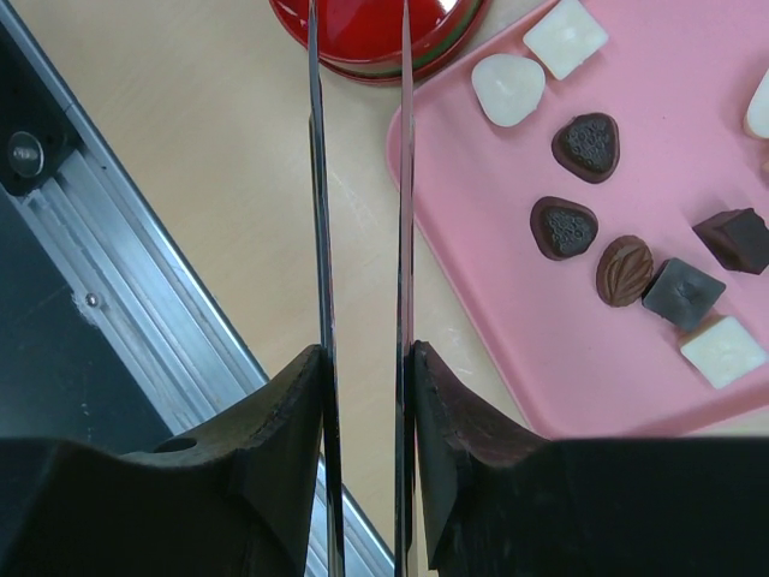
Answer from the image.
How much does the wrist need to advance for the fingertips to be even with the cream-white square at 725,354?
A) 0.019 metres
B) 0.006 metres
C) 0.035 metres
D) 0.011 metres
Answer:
C)
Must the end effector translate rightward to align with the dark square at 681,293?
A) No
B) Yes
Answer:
B)
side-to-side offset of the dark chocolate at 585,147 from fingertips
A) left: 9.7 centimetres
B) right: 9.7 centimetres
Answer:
B)
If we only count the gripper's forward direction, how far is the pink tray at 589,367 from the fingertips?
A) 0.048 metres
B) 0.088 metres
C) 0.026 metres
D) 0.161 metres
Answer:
A)
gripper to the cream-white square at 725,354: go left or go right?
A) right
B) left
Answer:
A)
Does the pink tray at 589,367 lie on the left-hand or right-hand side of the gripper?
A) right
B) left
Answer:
A)
